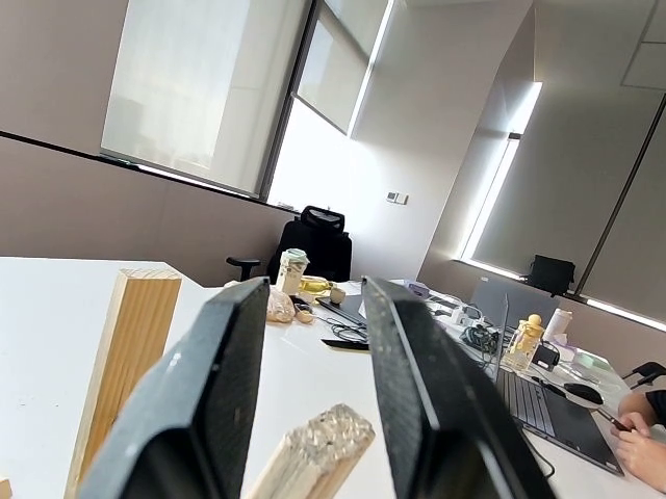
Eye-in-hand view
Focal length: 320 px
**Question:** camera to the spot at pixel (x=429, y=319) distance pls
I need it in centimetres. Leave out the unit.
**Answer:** 7

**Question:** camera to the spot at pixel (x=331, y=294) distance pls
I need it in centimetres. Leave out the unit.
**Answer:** 100

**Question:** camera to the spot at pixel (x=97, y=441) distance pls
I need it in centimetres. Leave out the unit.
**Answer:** 19

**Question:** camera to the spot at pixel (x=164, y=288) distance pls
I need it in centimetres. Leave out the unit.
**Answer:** 21

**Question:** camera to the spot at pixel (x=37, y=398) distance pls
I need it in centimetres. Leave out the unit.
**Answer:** 34

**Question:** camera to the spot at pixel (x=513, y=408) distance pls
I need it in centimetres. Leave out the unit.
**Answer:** 68

